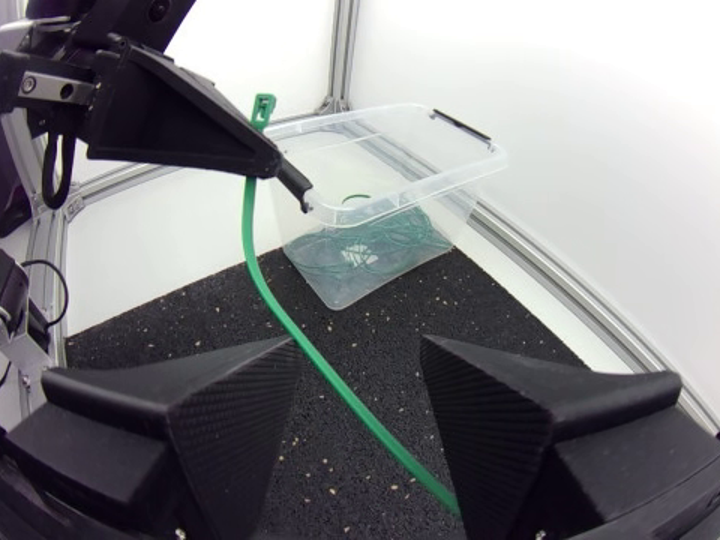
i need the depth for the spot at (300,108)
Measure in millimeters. 775 millimetres
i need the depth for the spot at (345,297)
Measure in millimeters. 411 millimetres
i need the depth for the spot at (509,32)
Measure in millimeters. 401 millimetres
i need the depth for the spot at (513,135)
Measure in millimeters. 491 millimetres
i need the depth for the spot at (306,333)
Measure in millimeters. 395 millimetres
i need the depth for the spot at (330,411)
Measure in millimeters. 333 millimetres
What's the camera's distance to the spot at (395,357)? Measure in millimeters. 385 millimetres
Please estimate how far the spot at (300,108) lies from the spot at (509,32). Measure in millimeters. 537 millimetres
